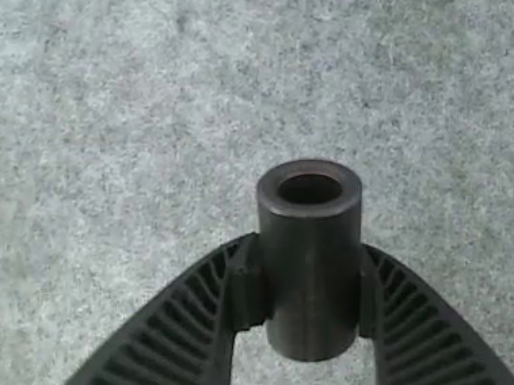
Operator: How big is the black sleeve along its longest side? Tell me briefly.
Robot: About 4.2 cm, I think.
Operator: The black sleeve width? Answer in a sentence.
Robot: I'd say 2.0 cm.
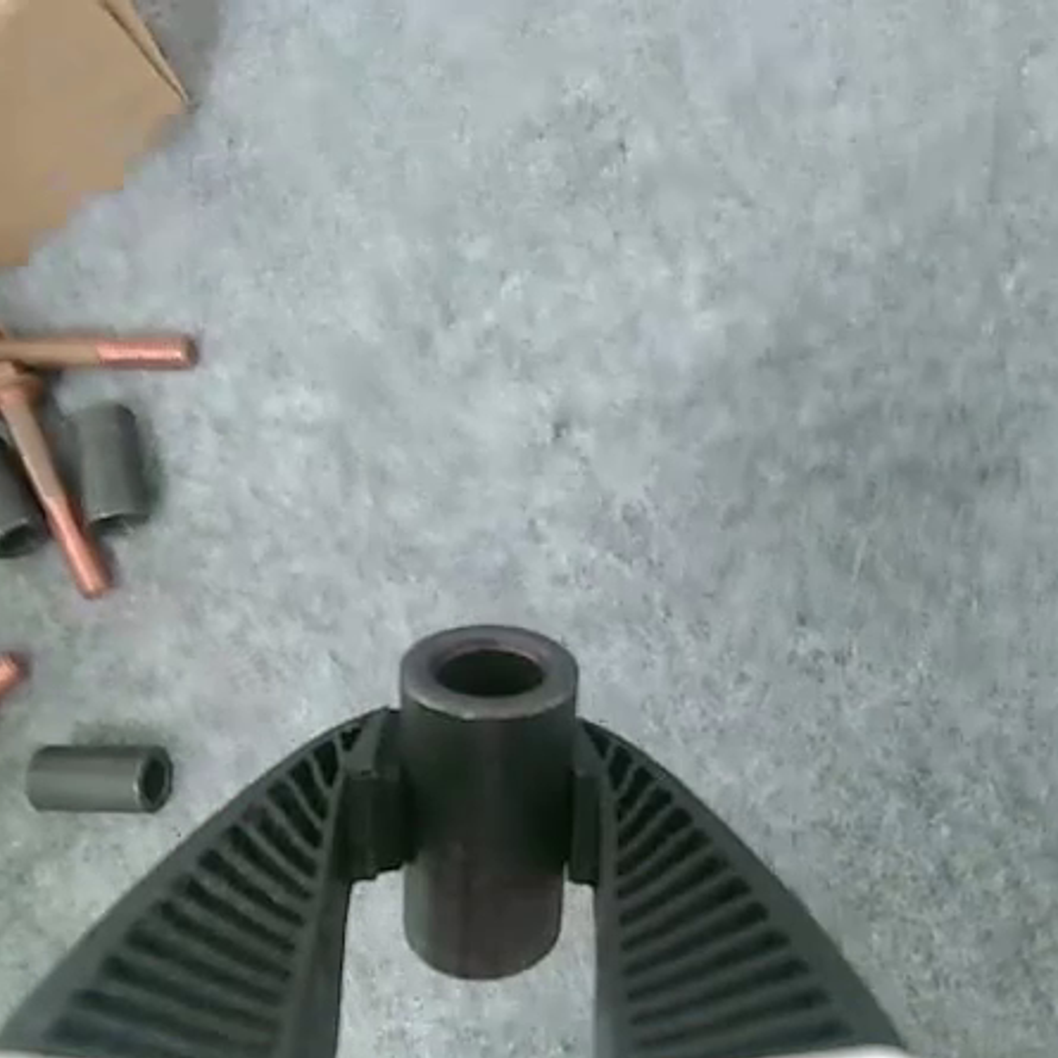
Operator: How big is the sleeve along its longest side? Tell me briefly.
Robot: About 4.3 cm, I think.
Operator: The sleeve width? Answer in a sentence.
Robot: I'd say 2.0 cm.
